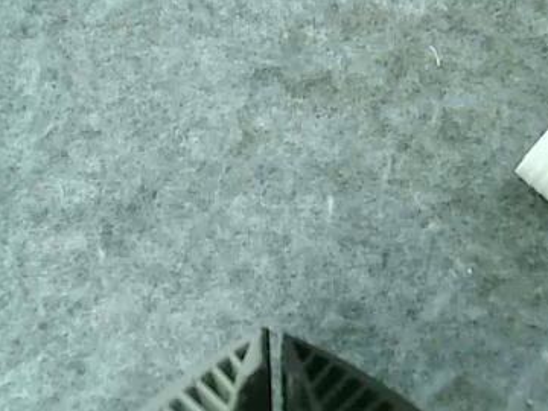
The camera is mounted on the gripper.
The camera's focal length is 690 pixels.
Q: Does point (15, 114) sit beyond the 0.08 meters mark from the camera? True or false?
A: True
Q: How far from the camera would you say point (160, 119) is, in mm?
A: 171 millimeters
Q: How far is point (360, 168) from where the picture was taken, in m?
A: 0.164 meters
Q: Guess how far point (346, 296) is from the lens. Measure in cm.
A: 15.4 centimeters
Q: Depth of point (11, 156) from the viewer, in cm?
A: 17.1 centimeters
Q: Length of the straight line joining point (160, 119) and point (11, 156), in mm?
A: 36 millimeters
